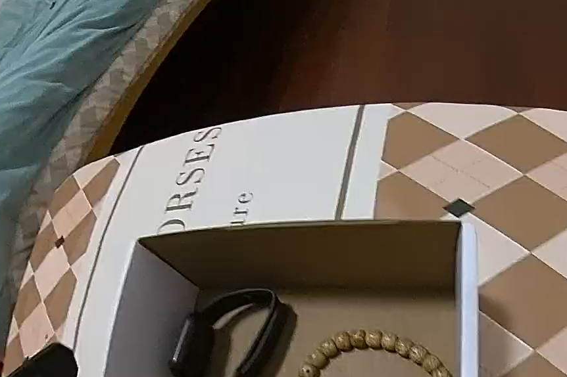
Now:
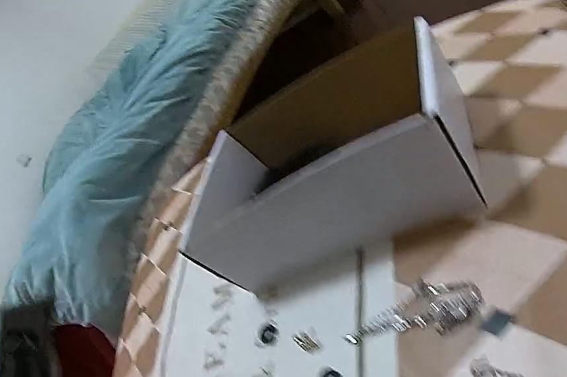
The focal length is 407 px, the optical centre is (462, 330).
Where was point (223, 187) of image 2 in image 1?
[133, 344]
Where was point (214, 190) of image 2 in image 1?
[121, 357]
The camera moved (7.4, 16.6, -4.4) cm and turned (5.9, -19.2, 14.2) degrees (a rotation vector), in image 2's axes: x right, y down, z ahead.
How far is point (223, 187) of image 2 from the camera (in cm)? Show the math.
Same point in image 1: (133, 344)
Lens distortion: too large to triangulate
Depth by eye ≈ 24.8 cm
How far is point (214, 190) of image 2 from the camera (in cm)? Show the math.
Same point in image 1: (121, 357)
Lens distortion: too large to triangulate
Depth by eye ≈ 23.8 cm
